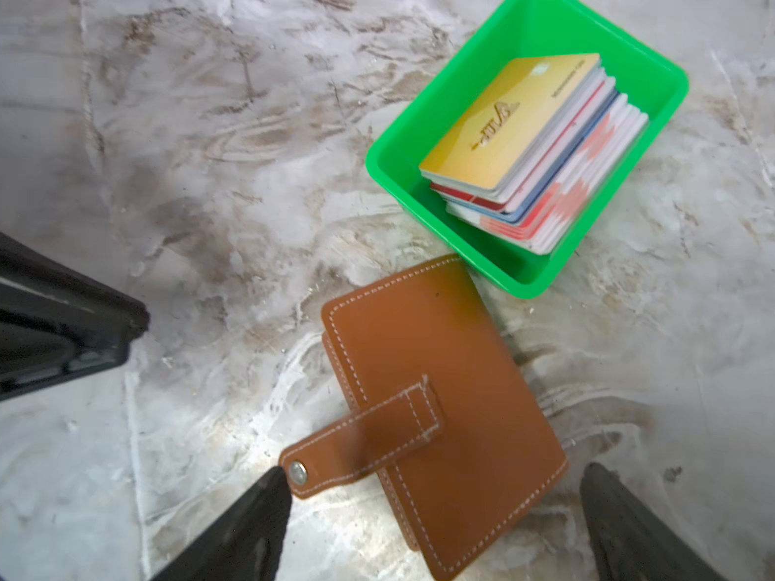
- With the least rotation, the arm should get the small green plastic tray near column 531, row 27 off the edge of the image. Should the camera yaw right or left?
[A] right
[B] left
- [B] left
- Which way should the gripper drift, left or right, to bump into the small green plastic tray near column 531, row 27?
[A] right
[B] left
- [A] right
